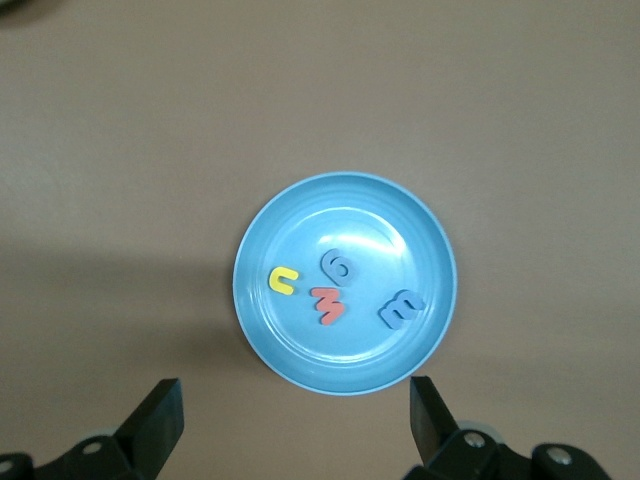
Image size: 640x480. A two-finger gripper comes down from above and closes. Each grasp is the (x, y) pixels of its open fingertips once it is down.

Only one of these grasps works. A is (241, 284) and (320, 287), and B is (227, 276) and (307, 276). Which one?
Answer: B

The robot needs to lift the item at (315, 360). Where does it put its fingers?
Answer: [[226, 279], [307, 280]]

